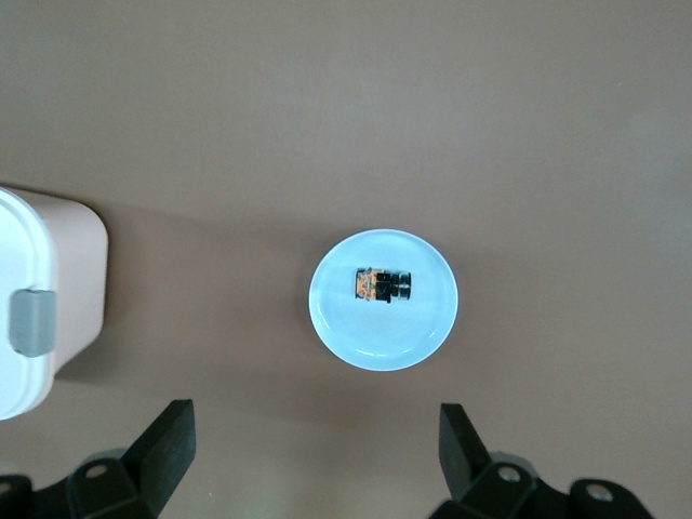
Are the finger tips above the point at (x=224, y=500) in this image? Yes.
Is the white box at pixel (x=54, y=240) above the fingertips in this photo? Yes.
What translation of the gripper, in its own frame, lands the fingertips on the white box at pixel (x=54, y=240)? Left: 271 mm; up: 52 mm; forward: 246 mm.
